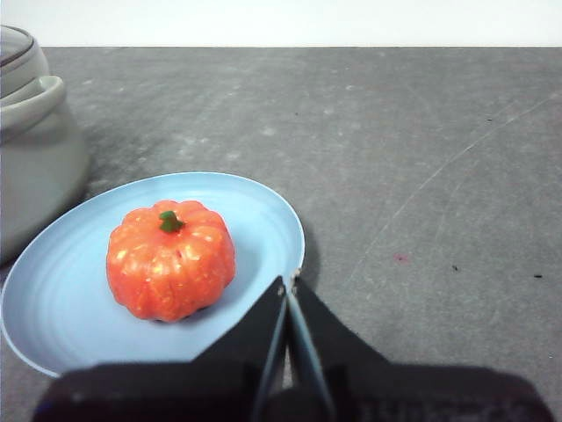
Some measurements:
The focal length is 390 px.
| farther of point (38,203) and the pumpkin at (171,260) | point (38,203) |
| nearest pick (point (196,326), point (42,180)) | point (196,326) |
| depth at the plate at (61,300) | 11 in |
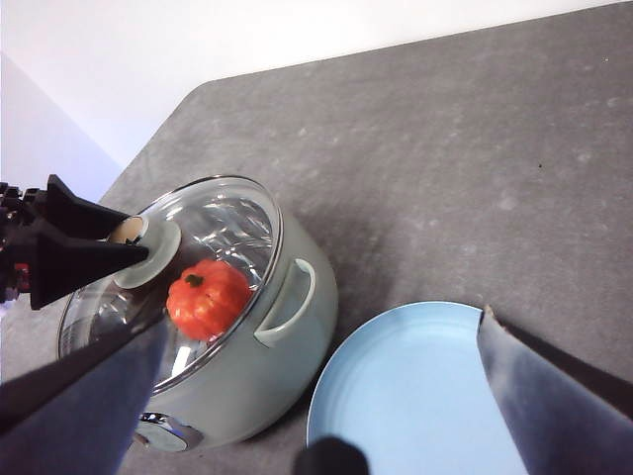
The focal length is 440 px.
| farther of the small orange pumpkin at (208,298) and point (605,402) | the small orange pumpkin at (208,298) |
| nearest pick (point (73,38), point (561,247)) | point (561,247) |
| depth at point (600,398) | 3 in |
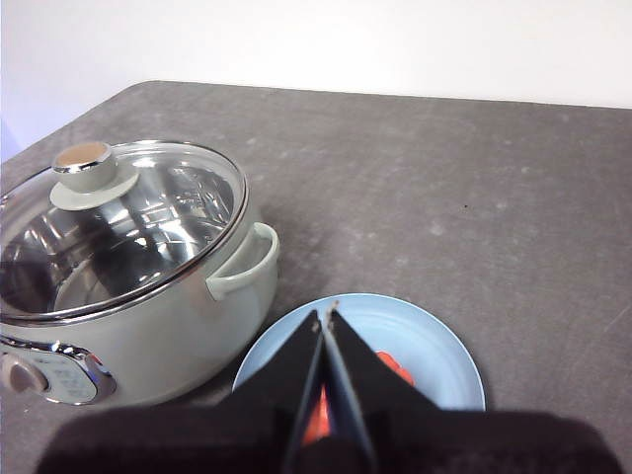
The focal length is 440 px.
| farther of the lid at (118,222) and the blue plate at (434,341) | the lid |
| nearest pick (point (74,426), point (241,283)) | point (74,426) |
| depth at point (207,373) | 15 in |
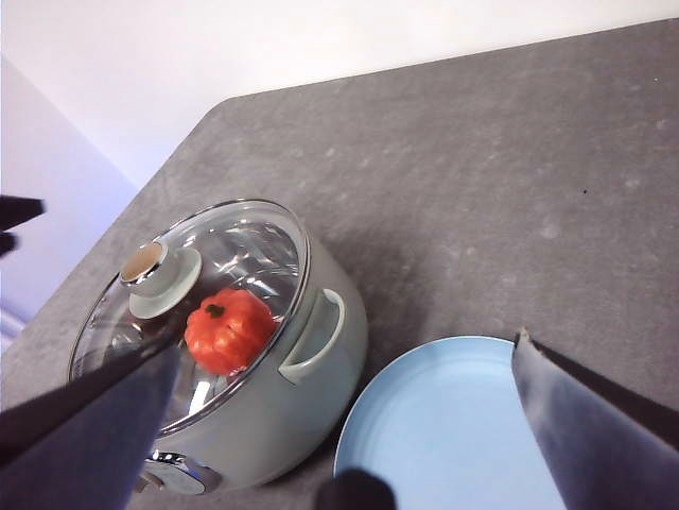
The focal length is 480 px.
| farther of the pumpkin at (229,328) and point (119,419) | the pumpkin at (229,328) |
| nearest pick (point (645,258), point (145,55)) | point (645,258) |
| depth at point (569,87) | 23 in |
